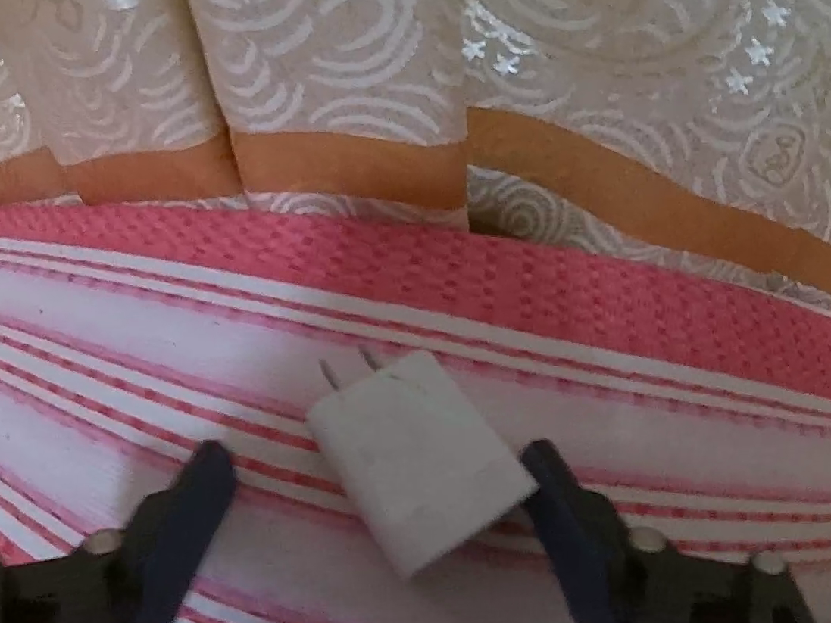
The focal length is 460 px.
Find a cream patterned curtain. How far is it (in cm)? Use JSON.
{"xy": [389, 0], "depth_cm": 10.1}
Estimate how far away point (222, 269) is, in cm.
16.9
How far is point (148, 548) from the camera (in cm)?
7.1
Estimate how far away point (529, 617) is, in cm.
9.6
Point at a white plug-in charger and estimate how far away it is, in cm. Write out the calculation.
Position in the image: (416, 463)
Edge pixels: (345, 486), (471, 405)
Span in pixels = sqrt((471 - 345)**2 + (486 - 405)**2) = 150 px
Actual span ~ 3.6 cm
Depth = focal length * actual span / span in pixels = 460 * 3.6 / 150 = 11.0 cm
